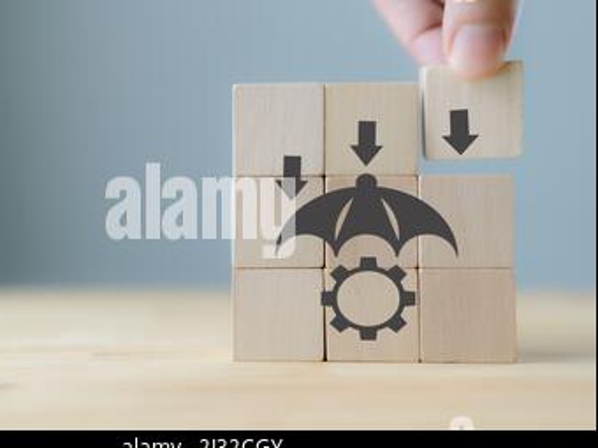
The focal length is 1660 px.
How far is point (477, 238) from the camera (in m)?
0.507
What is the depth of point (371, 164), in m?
0.508
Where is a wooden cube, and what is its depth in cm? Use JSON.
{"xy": [472, 113], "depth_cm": 51.1}
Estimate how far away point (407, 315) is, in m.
0.506
